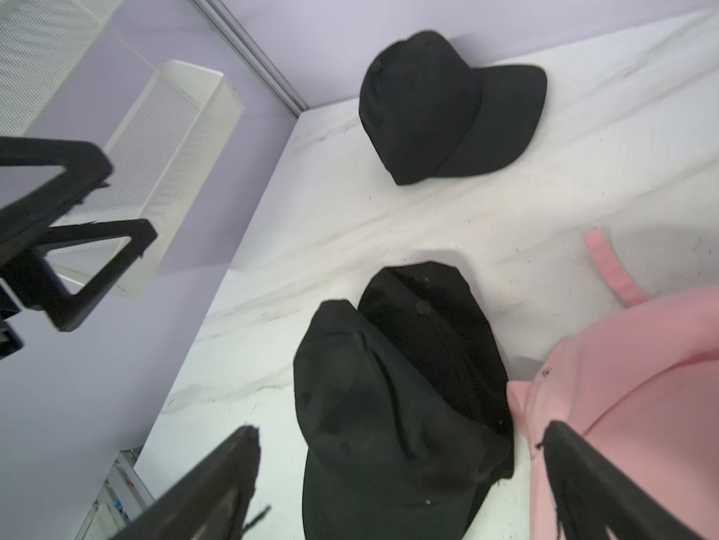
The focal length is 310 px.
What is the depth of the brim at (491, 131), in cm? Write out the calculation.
True size ≈ 16.1 cm
Edges: (473, 175), (520, 65)
Size in pixels = √((520 - 473)² + (175 - 65)²) = 120 px
Depth = focal length × true size / size in pixels = 310 × 16.1 / 120 = 41.6 cm
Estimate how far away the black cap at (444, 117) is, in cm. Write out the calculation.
True size ≈ 23.2 cm
Edges: (361, 89), (527, 145)
Size in pixels = √((527 - 361)² + (145 - 89)²) = 175 px
Depth = focal length × true size / size in pixels = 310 × 23.2 / 175 = 41.1 cm
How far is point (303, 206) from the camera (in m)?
0.568
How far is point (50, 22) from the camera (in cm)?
33.3
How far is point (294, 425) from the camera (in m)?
0.383
